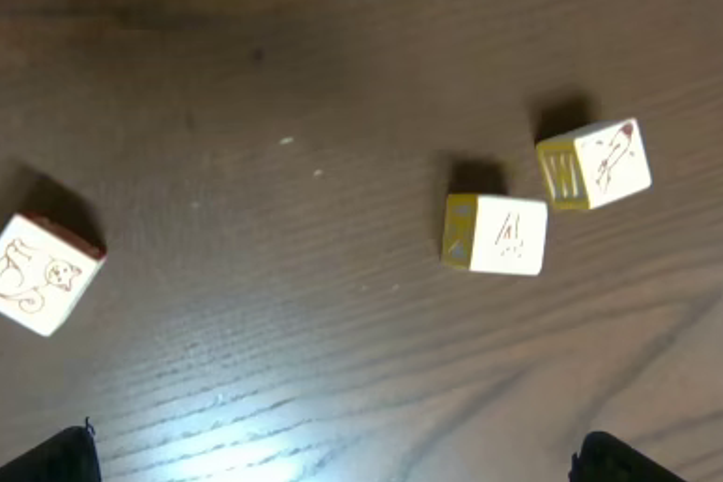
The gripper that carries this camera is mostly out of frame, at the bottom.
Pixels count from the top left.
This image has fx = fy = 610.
(1) How far does the arm still need to advance before the fingertips are even with the cat block near column 591, row 159 in meters?
Solution: 0.162 metres more.
(2) left or right of the jaws: the cat block near column 591, row 159
Solution: For the cat block near column 591, row 159, it's right.
